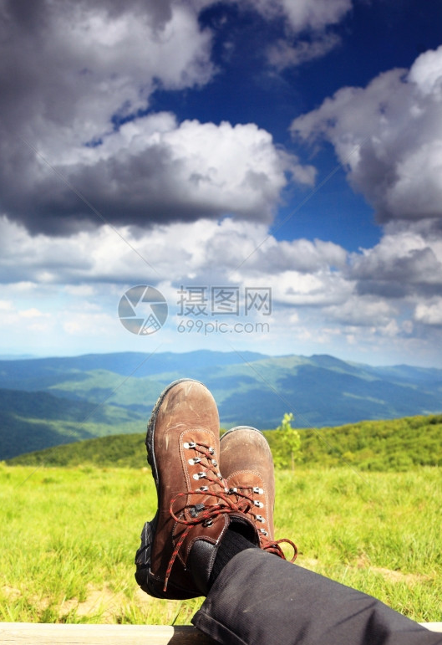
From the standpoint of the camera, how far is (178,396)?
8.46 ft

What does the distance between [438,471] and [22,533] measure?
4412 millimetres

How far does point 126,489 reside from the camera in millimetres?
5670

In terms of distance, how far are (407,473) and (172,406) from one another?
390 cm

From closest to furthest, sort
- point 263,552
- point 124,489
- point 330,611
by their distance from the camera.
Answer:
point 330,611
point 263,552
point 124,489

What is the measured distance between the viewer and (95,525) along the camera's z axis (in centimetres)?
364

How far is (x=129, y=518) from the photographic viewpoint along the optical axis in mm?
3981

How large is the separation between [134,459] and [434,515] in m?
33.3

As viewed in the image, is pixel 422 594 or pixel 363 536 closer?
pixel 422 594

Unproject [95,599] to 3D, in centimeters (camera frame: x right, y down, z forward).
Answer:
(-63, 139, 228)

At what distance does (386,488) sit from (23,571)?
10.7 feet

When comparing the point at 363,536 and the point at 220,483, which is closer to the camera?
the point at 220,483

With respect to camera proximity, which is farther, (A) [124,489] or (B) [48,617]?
(A) [124,489]

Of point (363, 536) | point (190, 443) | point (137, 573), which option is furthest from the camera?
point (363, 536)

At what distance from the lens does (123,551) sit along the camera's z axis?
9.09 feet

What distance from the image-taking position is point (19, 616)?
1.99 meters

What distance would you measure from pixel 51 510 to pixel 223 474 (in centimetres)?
281

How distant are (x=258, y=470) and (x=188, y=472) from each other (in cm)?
54

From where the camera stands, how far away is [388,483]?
4.61m

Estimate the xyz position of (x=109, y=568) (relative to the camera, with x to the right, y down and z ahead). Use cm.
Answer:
(-64, 141, 261)

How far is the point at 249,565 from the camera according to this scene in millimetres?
1079

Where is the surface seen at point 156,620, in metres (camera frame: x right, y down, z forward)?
(-0.28, 1.29, 1.99)

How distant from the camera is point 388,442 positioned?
992 inches
